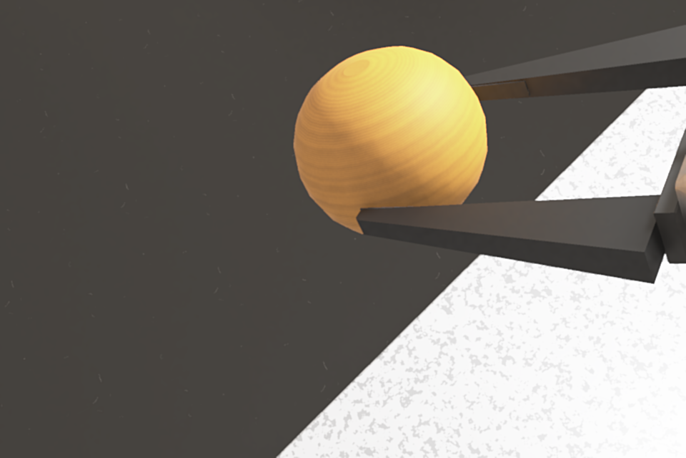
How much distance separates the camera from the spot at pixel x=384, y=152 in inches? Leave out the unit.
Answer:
12.8
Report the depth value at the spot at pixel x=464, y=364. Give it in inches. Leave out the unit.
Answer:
27.8
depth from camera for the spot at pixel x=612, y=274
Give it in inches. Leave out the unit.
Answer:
10.8
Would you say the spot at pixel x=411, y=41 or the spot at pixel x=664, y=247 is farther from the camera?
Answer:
spot at pixel x=411, y=41
